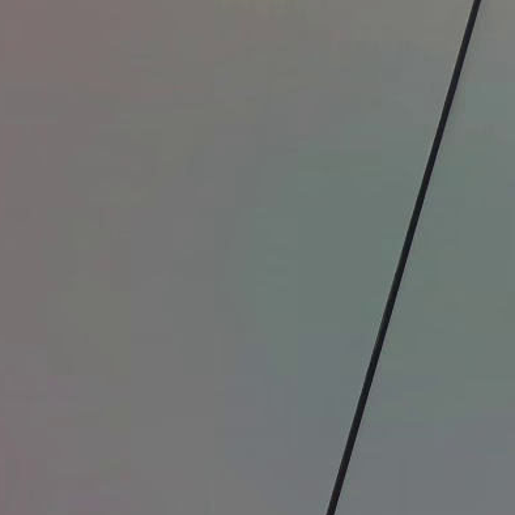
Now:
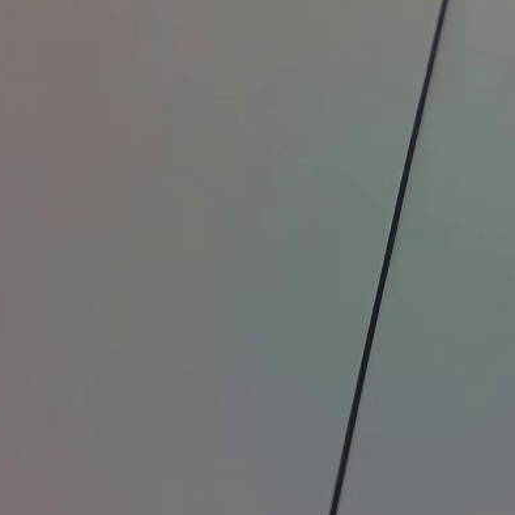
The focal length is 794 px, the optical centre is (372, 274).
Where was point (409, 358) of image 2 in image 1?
[459, 226]
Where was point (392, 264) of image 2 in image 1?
[447, 124]
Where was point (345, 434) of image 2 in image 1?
[385, 301]
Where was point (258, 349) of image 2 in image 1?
[297, 207]
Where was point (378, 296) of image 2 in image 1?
[429, 157]
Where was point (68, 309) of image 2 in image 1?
[101, 153]
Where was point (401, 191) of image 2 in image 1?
[463, 43]
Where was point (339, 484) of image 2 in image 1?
[375, 351]
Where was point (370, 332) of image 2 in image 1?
[418, 196]
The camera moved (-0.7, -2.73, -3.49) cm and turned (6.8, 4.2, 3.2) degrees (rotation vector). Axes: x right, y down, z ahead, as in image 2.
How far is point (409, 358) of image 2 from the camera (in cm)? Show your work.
Same point in image 1: (459, 226)
Lens distortion: small
With the camera's turn undone = (459, 226) rotated by (-6.8, -4.2, -3.2) degrees = (400, 317)
Disparity in y = 317 − 358 = -41 px
Pixels from centre = 317 − 274 = 43 px
Depth = (focal length × move down − pixels from centre × move ahead) ÷ disparity = (794 × (-2.73) − 43 × (-3.49)) ÷ (-41) = (-2167.62 − (-150.07)) ÷ (-41) = -2017.55 ÷ (-41) = 49.2 cm
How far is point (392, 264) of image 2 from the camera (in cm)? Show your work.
Same point in image 1: (447, 124)
Lens distortion: small
With the camera's turn undone = (447, 124) rotated by (-6.8, -4.2, -3.2) degrees = (382, 218)
Disparity in y = 218 − 264 = -46 px
Pixels from centre = 218 − 274 = -56 px
Depth = (focal length × move down − pixels from centre × move ahead) ÷ disparity = (794 × (-2.73) − (-56) × (-3.49)) ÷ (-46) = (-2167.62 − 195.44) ÷ (-46) = -2363.06 ÷ (-46) = 51.4 cm
